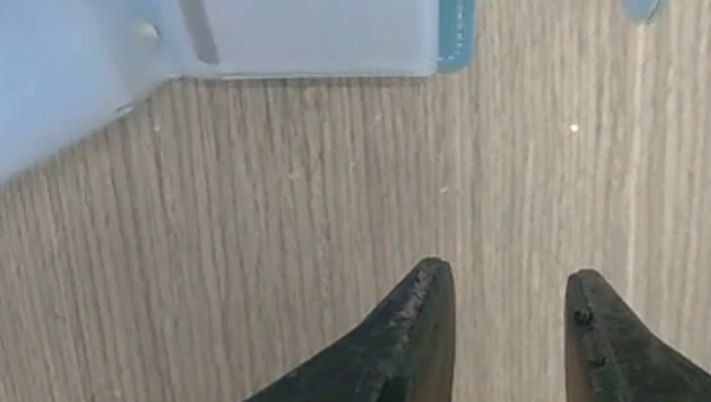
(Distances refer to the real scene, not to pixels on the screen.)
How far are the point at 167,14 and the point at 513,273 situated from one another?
0.112 metres

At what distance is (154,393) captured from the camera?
25.0 centimetres

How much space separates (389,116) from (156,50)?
0.191 feet

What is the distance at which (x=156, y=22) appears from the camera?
8.03 inches

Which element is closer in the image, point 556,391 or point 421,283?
point 421,283

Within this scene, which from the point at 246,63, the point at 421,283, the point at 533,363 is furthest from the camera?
the point at 533,363

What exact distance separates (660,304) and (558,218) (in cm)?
4.2

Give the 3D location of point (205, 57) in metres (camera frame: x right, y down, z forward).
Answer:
(-0.035, -0.034, 0.213)

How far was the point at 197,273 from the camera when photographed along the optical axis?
23.9 centimetres

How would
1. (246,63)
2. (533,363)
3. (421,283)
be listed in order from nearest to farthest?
1. (421,283)
2. (246,63)
3. (533,363)

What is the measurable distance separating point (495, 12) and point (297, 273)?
88mm

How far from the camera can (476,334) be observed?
243 mm

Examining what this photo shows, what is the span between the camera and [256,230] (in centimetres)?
23.5

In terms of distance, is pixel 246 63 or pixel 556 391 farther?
pixel 556 391

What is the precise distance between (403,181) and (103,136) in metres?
0.076

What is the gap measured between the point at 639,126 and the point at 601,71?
0.75 inches

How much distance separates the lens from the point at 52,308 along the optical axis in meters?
0.243

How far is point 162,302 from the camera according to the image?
24.2 cm

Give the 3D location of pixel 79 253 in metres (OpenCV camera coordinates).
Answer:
(-0.070, 0.014, 0.238)

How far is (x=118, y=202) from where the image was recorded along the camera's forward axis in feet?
0.766

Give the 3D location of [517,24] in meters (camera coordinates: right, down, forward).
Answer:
(0.042, -0.046, 0.216)

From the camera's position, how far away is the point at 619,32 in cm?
21.5
